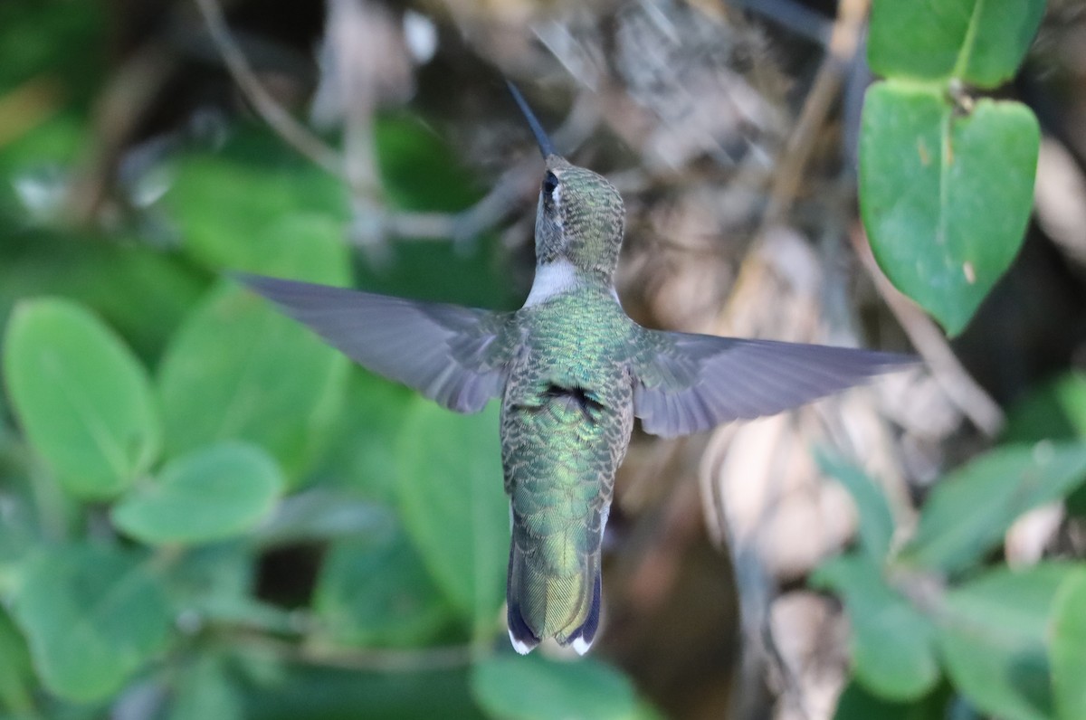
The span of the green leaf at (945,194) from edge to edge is 0.027 metres.
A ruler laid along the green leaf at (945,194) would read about 0.038 metres.
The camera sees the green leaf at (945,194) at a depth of 0.285 metres.
